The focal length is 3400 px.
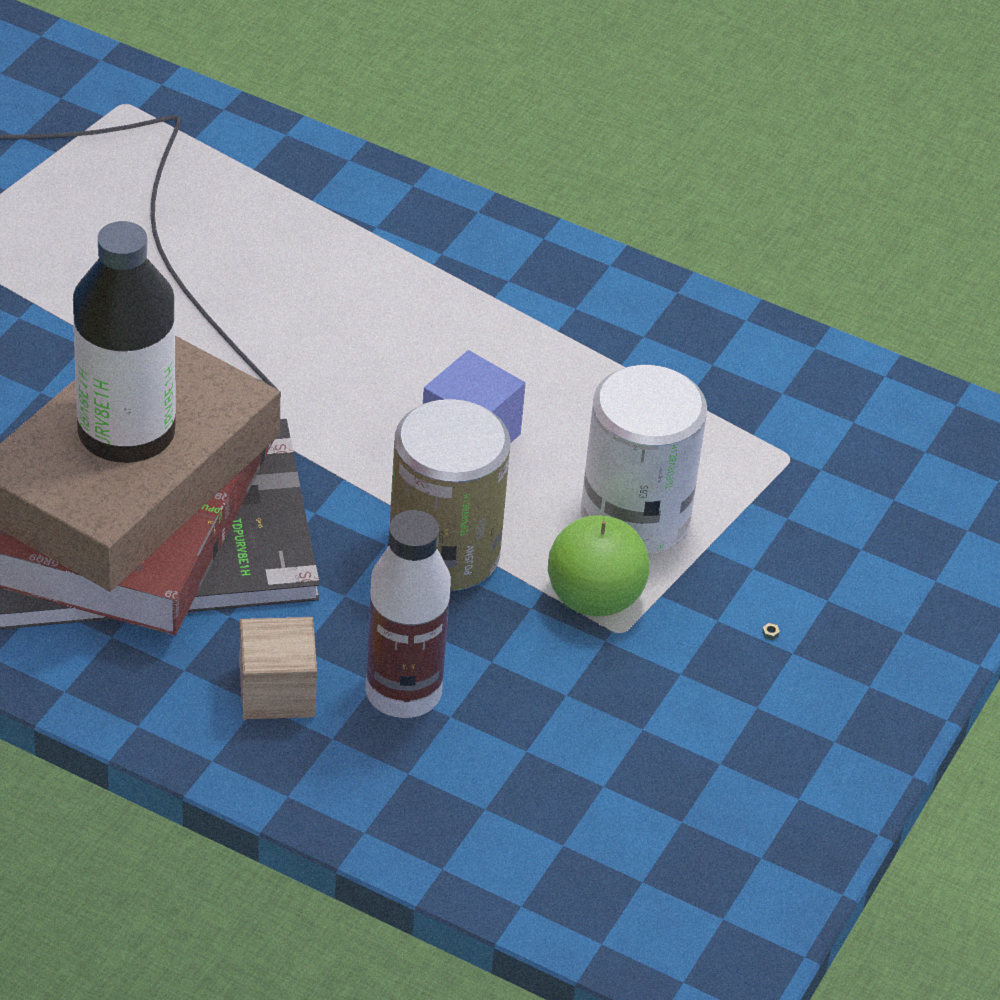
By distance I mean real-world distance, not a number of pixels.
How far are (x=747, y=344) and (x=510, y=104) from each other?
140.4 centimetres

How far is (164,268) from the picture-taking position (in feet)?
7.919

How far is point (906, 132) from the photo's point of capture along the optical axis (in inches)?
148.15

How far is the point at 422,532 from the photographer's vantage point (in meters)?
2.045

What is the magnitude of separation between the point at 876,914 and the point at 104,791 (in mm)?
695

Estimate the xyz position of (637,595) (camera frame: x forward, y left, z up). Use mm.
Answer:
(2183, -88, -61)

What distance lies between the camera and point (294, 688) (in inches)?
83.02

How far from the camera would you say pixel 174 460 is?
2154mm

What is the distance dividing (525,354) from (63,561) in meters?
0.402

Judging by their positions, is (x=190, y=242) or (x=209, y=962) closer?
(x=190, y=242)

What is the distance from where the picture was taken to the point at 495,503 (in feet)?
7.117

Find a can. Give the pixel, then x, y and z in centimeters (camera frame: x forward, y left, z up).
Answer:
(645,452), at (217.3, -9.3, 3.0)

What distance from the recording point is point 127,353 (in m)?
2.082

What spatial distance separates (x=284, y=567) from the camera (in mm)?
2198

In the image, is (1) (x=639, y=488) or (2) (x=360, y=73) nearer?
(1) (x=639, y=488)

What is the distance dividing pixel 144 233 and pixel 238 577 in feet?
0.829

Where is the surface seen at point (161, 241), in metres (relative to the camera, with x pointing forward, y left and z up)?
(2.434, 0.243, 0.185)

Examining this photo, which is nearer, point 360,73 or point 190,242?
point 190,242
